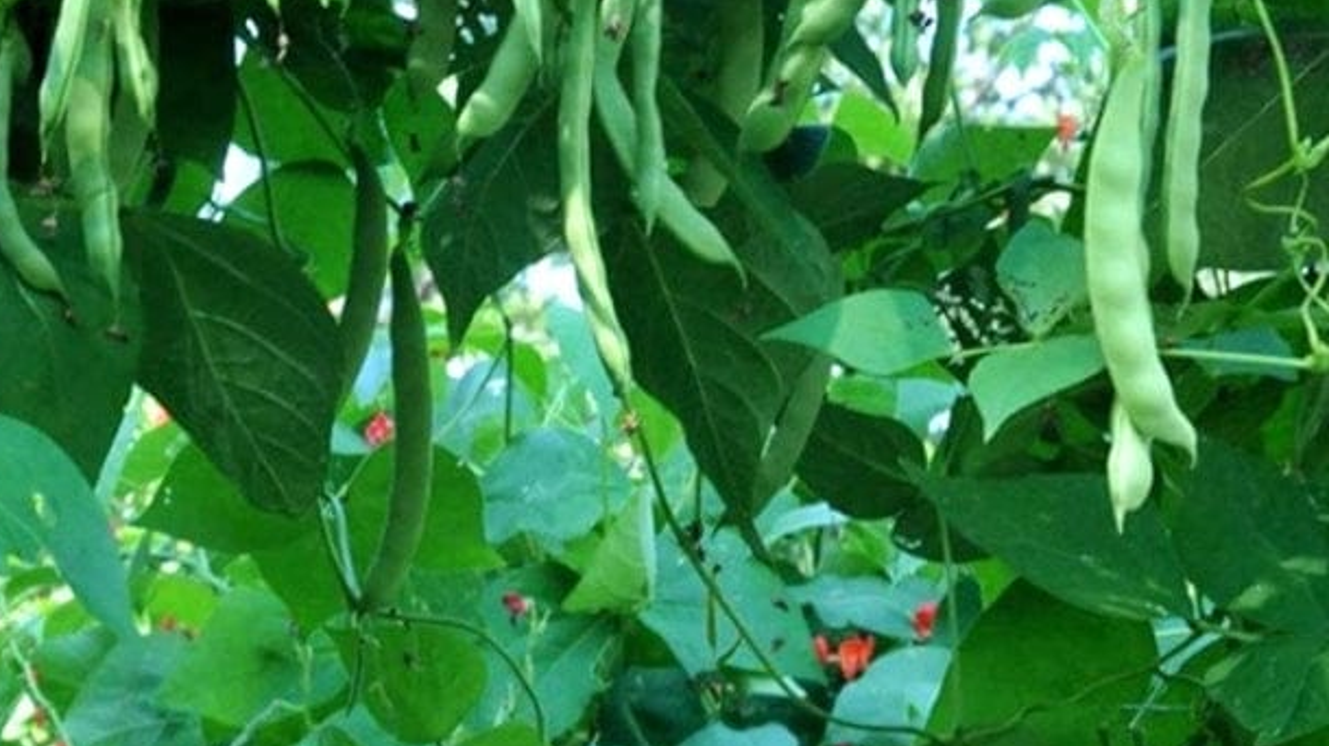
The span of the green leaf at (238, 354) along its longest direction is 0.4 feet.
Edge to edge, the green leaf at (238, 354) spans 0.2 feet.
